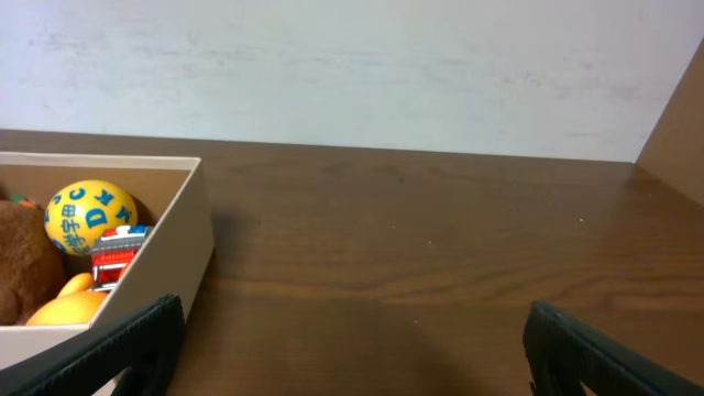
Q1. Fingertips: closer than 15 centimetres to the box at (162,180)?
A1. nope

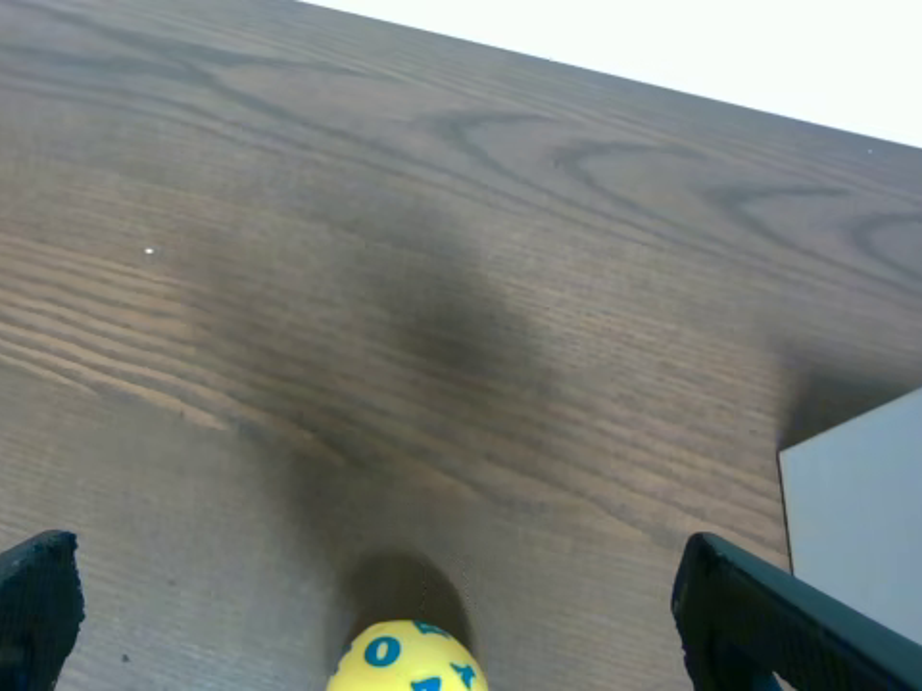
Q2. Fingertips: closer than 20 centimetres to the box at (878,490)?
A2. nope

